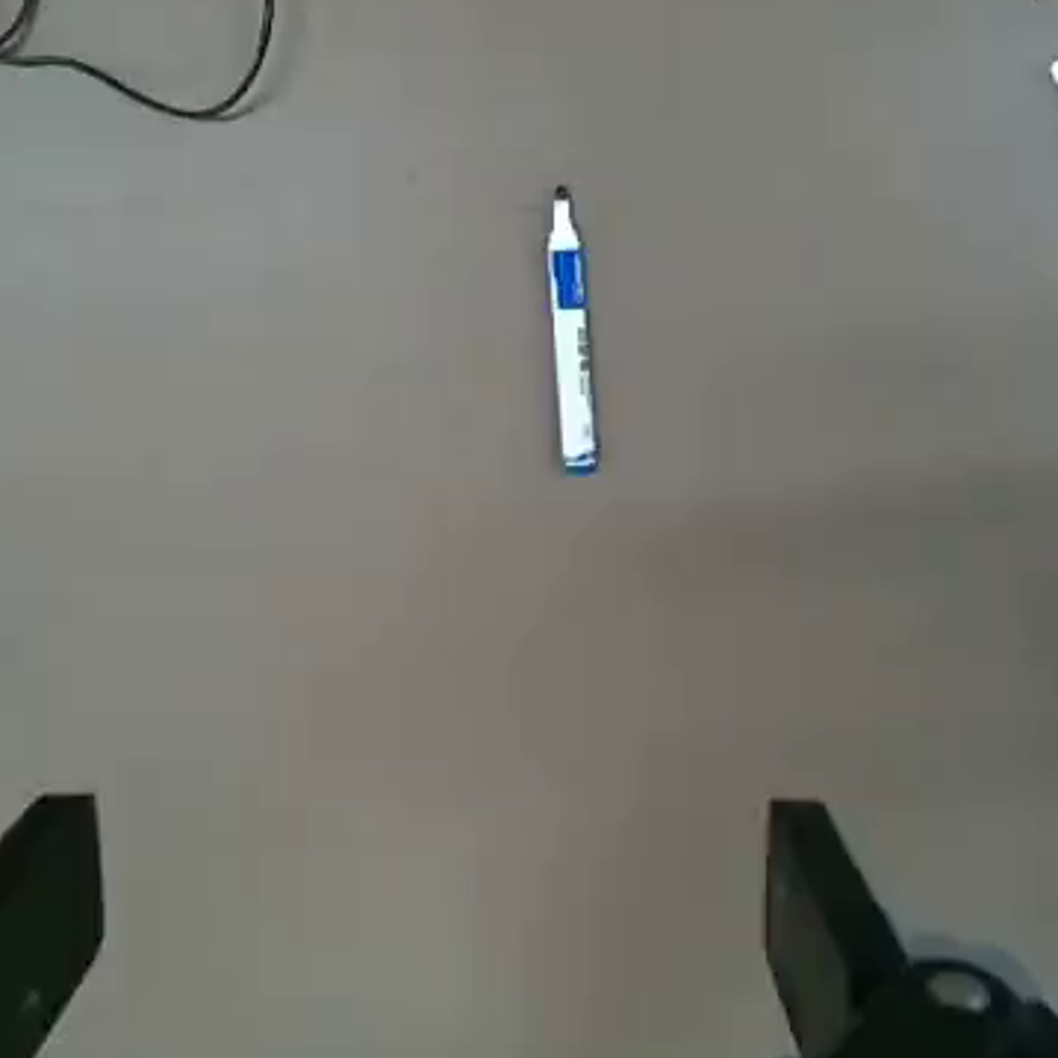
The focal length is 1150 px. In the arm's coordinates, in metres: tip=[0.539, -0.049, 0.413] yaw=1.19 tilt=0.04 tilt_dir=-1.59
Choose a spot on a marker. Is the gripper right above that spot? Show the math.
Marker: pixel (564, 240)
Spot straight below the gripper: (528, 432)
Offset right in the image ≈ 0.018 m
Offset up in the image ≈ 0.093 m
Image right, in the arm's axes = (cos(yaw), sin(yaw)) = (cos(1.19), sin(1.19)) = (0.372, 0.928)
Image up, in the arm's axes = (-sin(yaw), cos(yaw)) = (-0.928, 0.372)
Move = offset right × image right + offset up × image up = 0.018 × (0.372, 0.928) + 0.093 × (-0.928, 0.372) = (-0.080, 0.051) m
Target = tip + move = (0.539, -0.049) + (-0.080, 0.051) = (0.459, 0.002) m
Length of the move = √((-0.080)² + 0.051²) = 0.095 m
Lined up (within 0.02 m)? 0.095 ≥ 0.02, so no
